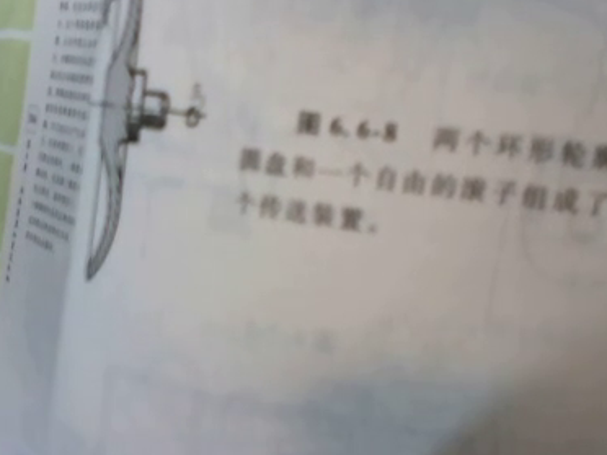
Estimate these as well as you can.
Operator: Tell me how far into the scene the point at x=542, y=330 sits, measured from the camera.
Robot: 12.9 centimeters from the camera.
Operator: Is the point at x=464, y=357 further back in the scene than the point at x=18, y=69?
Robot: Nope
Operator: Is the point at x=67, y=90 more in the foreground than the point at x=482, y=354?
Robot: Nope
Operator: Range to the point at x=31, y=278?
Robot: About 32.8 centimeters from the camera.
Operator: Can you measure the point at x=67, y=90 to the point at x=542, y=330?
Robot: That's roughly 21.6 centimeters.
